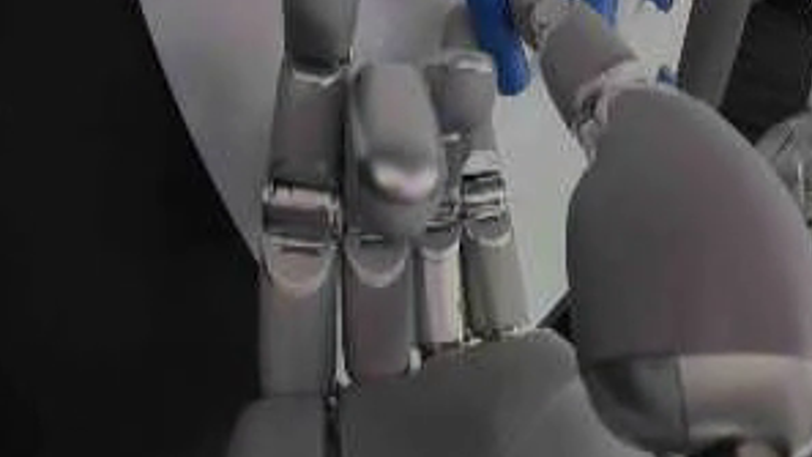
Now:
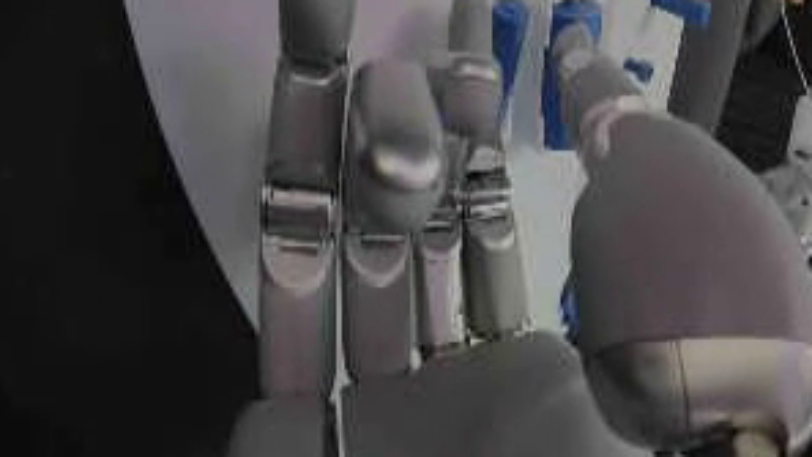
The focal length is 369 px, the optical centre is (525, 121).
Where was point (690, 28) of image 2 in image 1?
out of view
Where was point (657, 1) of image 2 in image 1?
out of view
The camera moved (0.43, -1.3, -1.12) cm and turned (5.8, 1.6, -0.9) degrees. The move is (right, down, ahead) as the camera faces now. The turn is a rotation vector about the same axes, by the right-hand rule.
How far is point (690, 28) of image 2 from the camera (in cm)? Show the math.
Same point in image 1: out of view, so can't triangulate
Depth by eye ~ 38.6 cm
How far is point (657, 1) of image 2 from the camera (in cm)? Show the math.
Same point in image 1: out of view, so can't triangulate
Depth by eye ~ 26.0 cm
